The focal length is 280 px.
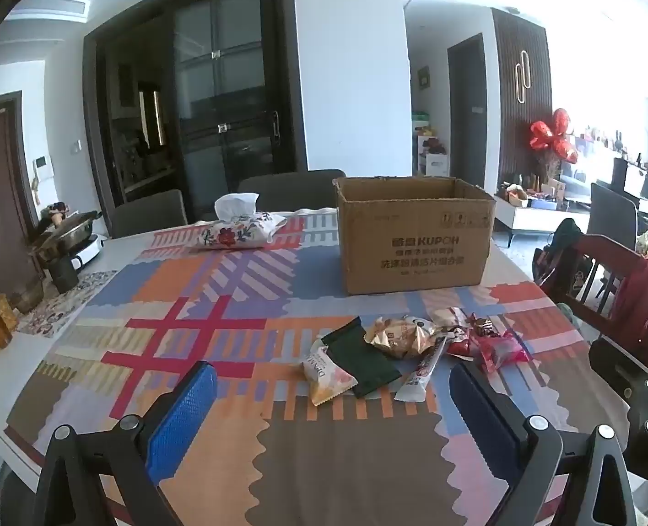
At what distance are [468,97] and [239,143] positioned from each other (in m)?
2.71

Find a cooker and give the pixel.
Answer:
(69, 240)

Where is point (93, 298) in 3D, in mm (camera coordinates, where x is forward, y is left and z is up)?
(502, 554, -71)

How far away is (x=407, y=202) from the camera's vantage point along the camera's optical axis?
0.35m

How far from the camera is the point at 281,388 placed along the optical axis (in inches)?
11.21

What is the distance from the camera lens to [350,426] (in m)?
0.24

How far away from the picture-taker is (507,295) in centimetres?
39.0

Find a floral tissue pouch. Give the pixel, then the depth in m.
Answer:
(241, 231), 0.608 m

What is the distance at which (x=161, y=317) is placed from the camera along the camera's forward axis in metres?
0.42

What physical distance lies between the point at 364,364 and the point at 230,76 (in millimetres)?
1750

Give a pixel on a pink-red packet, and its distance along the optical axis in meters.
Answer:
(502, 352), 0.263 meters

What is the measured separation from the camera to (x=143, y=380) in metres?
0.29

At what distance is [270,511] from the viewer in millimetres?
161

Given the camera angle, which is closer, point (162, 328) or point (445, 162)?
point (162, 328)

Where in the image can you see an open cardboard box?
[415, 238]

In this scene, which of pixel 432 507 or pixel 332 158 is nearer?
pixel 432 507

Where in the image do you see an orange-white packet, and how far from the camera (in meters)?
[326,375], 0.270 meters

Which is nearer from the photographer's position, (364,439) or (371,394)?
(364,439)

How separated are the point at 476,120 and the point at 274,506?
3.49 meters

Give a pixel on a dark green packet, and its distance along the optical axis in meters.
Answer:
(360, 357), 0.293 meters

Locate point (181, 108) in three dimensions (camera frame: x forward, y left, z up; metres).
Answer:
(1.425, 0.900, 0.996)

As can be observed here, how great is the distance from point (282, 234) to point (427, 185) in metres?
0.36

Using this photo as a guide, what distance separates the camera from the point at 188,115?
1.45 m
